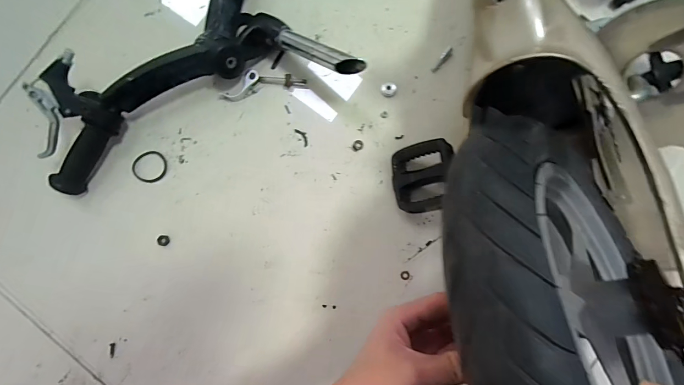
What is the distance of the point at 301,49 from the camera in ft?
1.23

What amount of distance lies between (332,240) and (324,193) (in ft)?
0.19

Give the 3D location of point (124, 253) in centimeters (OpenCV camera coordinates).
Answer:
(-26.9, 7.6, 40.3)

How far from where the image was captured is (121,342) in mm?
398

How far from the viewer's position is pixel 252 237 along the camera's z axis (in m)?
0.41

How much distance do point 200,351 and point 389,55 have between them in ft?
1.44

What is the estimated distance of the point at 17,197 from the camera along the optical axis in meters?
0.56

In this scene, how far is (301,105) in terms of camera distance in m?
0.42

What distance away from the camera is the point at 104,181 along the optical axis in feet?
1.38

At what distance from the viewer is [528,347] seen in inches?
5.18

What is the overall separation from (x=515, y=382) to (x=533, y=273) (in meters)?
0.04

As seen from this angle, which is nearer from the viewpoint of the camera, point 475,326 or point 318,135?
point 475,326

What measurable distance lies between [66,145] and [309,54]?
327 millimetres

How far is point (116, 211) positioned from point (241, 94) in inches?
8.43

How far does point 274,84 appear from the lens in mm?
425

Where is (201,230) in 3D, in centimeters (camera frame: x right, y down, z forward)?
(-17.7, 4.8, 41.1)

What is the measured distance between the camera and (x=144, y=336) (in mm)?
397

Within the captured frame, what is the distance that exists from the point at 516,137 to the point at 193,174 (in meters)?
0.37

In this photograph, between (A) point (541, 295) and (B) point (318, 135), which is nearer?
(A) point (541, 295)

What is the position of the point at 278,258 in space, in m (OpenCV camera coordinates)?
(-0.078, 0.081, 0.400)

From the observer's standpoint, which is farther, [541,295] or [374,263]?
[374,263]
